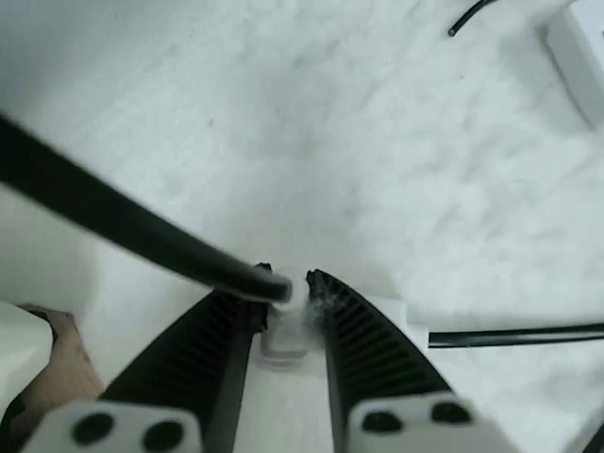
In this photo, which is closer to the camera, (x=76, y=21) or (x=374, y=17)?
(x=374, y=17)

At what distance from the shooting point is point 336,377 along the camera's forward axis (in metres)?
0.094

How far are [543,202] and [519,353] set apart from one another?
0.184 feet

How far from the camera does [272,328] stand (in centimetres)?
12.7

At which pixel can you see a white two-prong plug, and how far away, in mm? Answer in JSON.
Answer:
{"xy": [282, 333], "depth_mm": 128}

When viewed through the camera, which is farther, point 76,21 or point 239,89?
point 76,21

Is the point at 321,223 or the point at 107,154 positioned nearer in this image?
the point at 321,223

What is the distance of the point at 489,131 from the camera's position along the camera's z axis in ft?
0.557

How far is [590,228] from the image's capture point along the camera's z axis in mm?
154

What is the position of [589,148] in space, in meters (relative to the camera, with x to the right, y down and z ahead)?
(0.106, -0.030, 0.162)

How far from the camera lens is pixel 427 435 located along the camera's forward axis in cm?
7.2

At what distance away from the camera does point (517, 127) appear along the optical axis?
169 mm

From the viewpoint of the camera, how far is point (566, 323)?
14.6 cm

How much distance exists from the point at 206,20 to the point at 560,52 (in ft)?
0.507

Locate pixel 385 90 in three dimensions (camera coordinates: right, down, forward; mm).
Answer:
(32, -58, 181)

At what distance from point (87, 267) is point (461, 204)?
0.151 m

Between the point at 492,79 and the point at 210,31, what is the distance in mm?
129

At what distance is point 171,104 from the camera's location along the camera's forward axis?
19.3 centimetres
